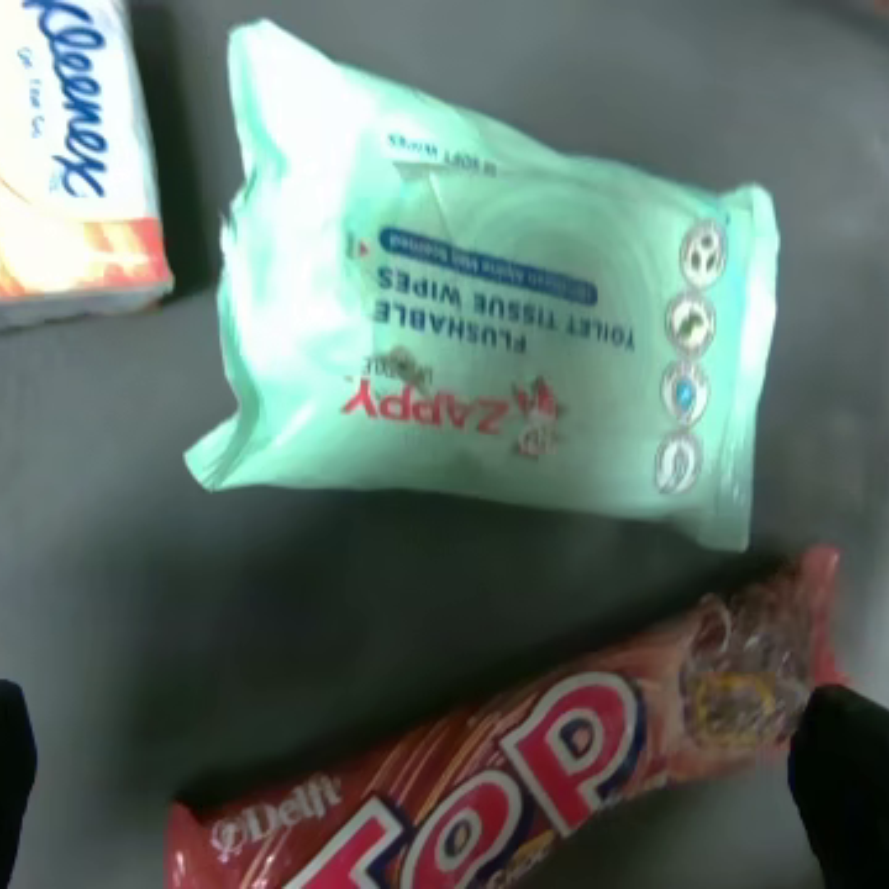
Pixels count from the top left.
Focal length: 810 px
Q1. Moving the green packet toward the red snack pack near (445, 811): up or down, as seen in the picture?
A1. down

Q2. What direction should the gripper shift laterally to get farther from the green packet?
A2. left

